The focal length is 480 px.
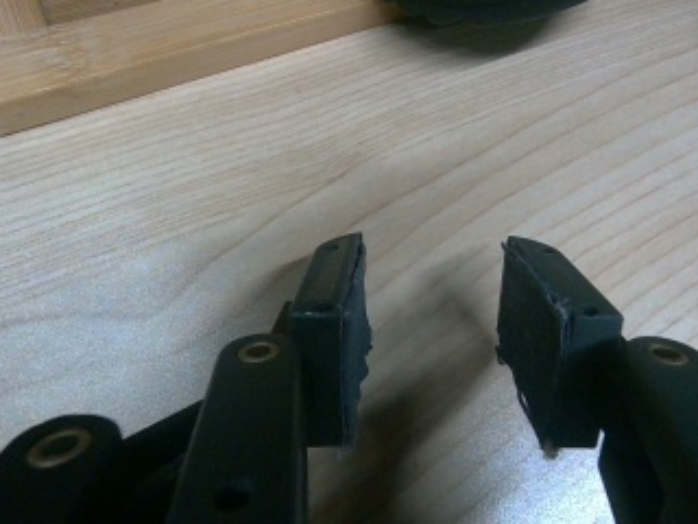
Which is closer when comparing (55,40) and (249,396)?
(249,396)

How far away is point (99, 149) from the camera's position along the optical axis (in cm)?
12.7

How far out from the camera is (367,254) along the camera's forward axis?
0.12 meters

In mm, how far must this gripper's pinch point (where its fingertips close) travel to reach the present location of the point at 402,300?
7

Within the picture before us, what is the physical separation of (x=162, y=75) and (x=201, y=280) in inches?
2.33

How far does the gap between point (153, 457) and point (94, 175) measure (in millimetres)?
84

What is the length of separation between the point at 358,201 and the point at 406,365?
4.4cm

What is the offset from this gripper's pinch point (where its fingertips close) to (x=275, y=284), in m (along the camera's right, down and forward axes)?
(-0.037, -0.002, 0.002)

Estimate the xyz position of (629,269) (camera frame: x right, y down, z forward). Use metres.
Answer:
(0.075, 0.002, 0.119)

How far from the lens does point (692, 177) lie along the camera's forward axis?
0.13 m

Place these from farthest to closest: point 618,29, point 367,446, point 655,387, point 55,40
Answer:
point 618,29
point 55,40
point 367,446
point 655,387

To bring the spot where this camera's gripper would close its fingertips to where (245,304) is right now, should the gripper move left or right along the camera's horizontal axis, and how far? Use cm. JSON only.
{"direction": "left", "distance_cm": 4.3}

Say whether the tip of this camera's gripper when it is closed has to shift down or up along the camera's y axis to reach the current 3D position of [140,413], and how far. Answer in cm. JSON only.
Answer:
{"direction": "down", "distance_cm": 2.4}

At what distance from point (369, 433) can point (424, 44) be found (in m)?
0.12

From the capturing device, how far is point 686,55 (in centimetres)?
15.2

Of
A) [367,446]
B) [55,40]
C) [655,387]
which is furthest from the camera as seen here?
[55,40]

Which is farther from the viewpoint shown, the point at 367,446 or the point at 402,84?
the point at 402,84

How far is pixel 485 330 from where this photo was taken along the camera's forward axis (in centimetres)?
11.2

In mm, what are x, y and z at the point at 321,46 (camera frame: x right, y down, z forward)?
(-8, -65, 145)

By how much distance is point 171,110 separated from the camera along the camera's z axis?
133 millimetres

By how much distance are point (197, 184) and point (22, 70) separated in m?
0.05

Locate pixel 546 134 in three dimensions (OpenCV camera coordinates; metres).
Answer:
(0.059, -0.038, 0.136)

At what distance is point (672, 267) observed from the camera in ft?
0.39

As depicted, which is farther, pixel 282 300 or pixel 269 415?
pixel 282 300

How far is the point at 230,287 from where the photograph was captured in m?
0.11

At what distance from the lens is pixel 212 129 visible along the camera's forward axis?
0.430 ft
